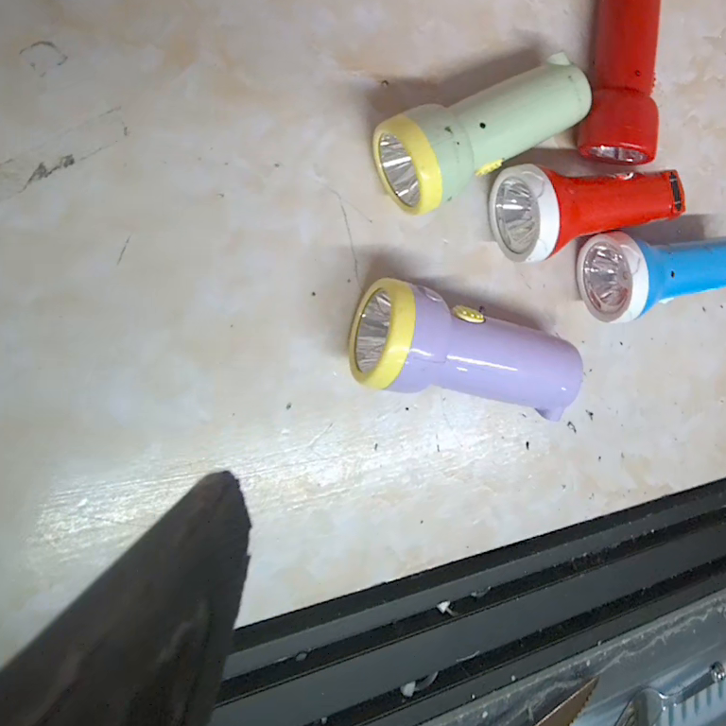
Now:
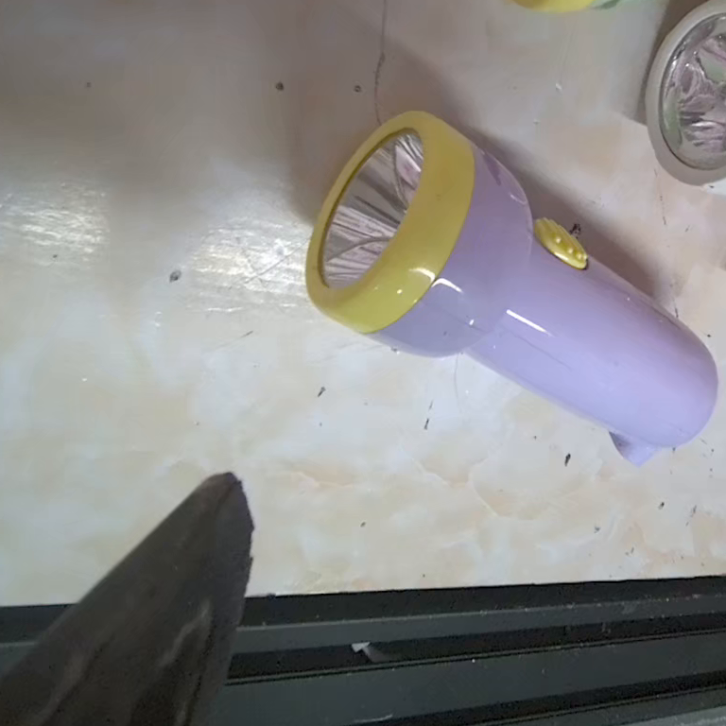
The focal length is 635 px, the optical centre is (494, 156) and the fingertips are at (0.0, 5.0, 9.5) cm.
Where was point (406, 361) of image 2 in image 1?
[414, 415]
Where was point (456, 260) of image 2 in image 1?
[416, 340]
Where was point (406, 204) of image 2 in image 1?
[387, 325]
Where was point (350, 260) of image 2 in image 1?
[369, 359]
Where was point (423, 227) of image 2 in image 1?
[397, 332]
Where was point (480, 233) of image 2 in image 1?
[425, 324]
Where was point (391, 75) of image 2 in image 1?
[363, 267]
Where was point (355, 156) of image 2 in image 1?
[358, 312]
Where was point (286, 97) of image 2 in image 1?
[318, 298]
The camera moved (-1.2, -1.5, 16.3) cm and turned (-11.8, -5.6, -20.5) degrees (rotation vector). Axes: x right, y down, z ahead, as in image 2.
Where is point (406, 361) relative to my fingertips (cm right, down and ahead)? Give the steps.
Match in image 1: (414, 415)
Lens distortion: small, but non-square pixels can throw off triangulation
Depth by eye ≈ 17.6 cm
Right of the camera ≈ -2.5 cm
Down from the camera ≈ 5.3 cm
From the fingertips = (right, down, depth) − fingertips = (-2.5, 5.3, 17.6) − (0.0, 5.0, 9.5) = (-2.5, 0.3, 8.1) cm
If I closed now, would that point be between the fingertips? no
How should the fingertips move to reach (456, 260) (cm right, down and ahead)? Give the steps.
Match in image 1: (416, 340)
Lens distortion: small, but non-square pixels can throw off triangulation
Depth by eye ≈ 12.1 cm
Right of the camera ≈ -0.7 cm
Down from the camera ≈ 1.8 cm
From the fingertips = (right, down, depth) − fingertips = (-0.7, 1.8, 12.1) − (0.0, 5.0, 9.5) = (-0.7, -3.2, 2.6) cm
If I closed now, would that point be between the fingertips? no
